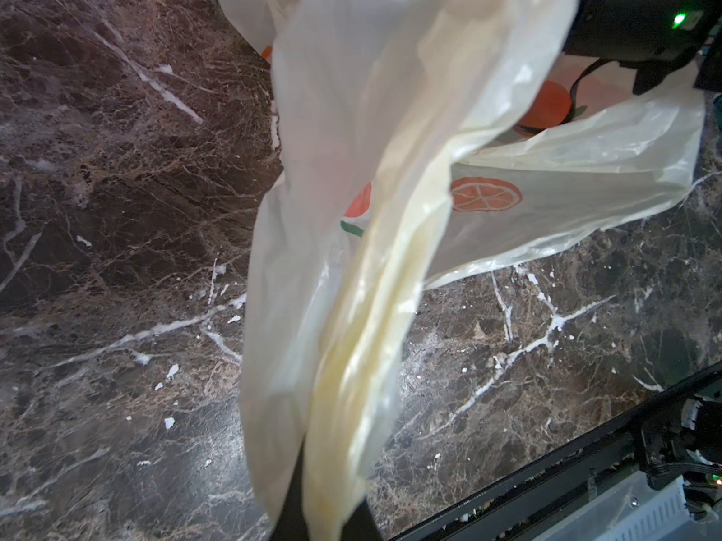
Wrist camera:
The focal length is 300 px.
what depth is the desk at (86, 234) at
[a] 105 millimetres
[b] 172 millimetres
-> [b] 172 millimetres
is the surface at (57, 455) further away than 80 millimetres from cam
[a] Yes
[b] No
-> [a] Yes
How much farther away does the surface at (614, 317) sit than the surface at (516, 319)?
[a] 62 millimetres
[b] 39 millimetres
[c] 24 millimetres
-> [a] 62 millimetres
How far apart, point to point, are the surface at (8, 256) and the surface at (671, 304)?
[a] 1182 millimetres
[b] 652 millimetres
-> [b] 652 millimetres
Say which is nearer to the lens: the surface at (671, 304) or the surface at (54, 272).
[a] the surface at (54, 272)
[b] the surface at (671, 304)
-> [a] the surface at (54, 272)
